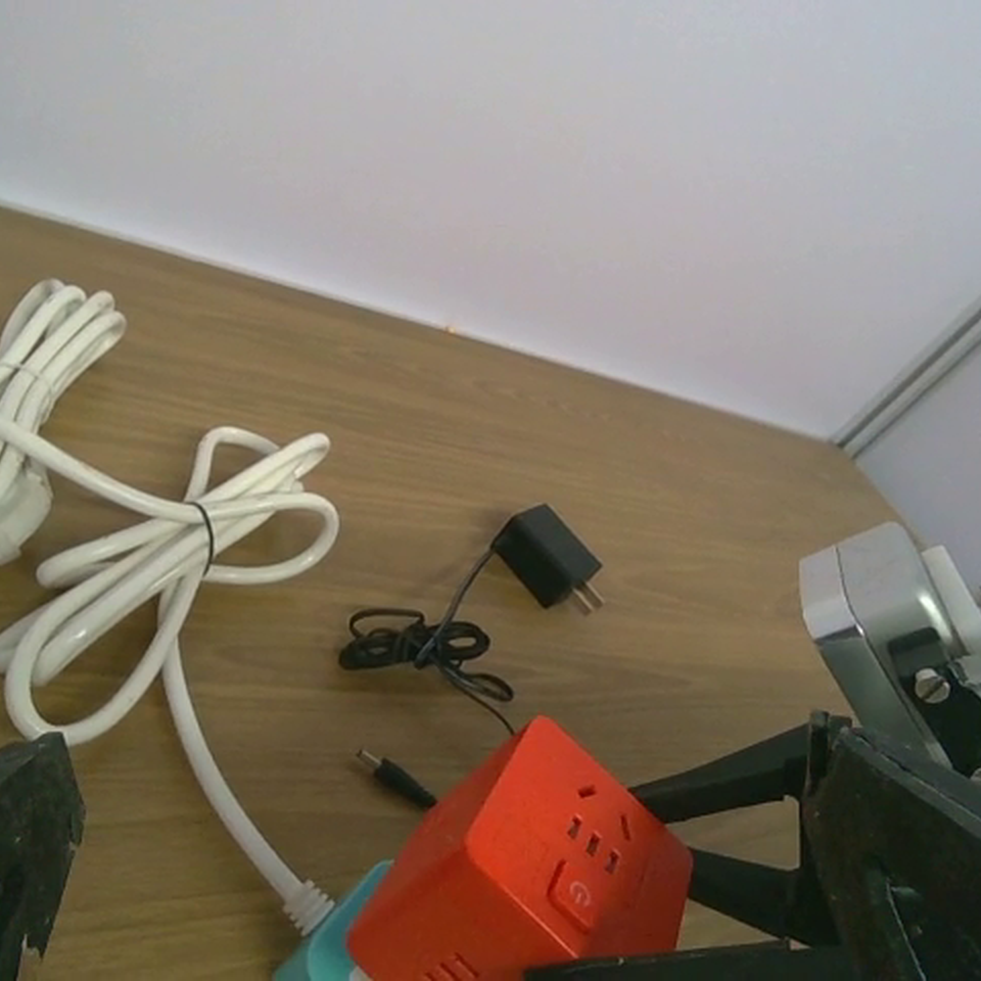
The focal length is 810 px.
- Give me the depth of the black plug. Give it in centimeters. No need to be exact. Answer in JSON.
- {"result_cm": 42}
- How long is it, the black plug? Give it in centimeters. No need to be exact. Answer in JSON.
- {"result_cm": 7}
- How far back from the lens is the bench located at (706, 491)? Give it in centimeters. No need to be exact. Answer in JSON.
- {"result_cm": 63}
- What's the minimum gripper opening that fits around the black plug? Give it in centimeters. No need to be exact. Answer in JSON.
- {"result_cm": 4}
